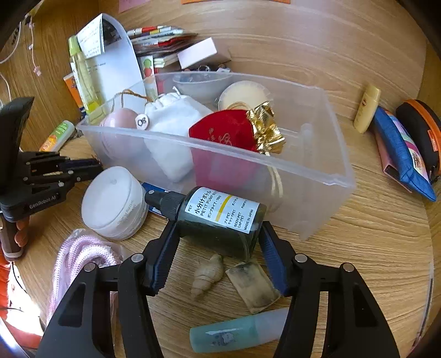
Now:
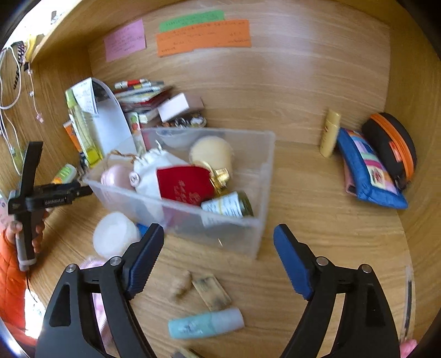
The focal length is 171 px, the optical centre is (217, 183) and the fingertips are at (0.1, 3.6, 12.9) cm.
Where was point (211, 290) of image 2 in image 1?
[255, 282]
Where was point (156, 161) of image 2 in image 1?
[174, 104]
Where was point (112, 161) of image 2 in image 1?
[116, 105]
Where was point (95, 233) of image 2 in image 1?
[85, 196]
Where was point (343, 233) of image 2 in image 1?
[385, 215]
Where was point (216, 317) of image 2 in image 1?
[261, 321]
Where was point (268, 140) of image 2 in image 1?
[314, 96]
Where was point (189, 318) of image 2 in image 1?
[220, 324]
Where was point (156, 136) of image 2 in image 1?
[174, 83]
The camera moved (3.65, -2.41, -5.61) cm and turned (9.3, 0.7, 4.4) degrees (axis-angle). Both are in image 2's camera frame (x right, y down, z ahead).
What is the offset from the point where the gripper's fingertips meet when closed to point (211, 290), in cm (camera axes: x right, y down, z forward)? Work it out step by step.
In image 1: (255, 282)
Lens distortion: too large to triangulate
Depth by eye ≈ 14.8 cm
Right of the camera ≈ -0.6 cm
Down from the camera ≈ 10.8 cm
Offset = (right, down, depth) − fingertips = (-0.6, 10.8, 14.8) − (0.1, 3.6, 12.9) = (-0.7, 7.2, 1.9) cm
If I closed now, would that point be between the fingertips? no
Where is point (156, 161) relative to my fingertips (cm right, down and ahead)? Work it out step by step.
In image 1: (174, 104)
Lens distortion: too large to triangulate
Depth by eye ≈ 24.8 cm
Right of the camera ≈ -9.4 cm
Down from the camera ≈ -3.4 cm
Offset = (right, down, depth) − fingertips = (-9.4, -3.4, 24.8) − (0.1, 3.6, 12.9) = (-9.5, -7.0, 11.9) cm
If I closed now, would that point be between the fingertips? no
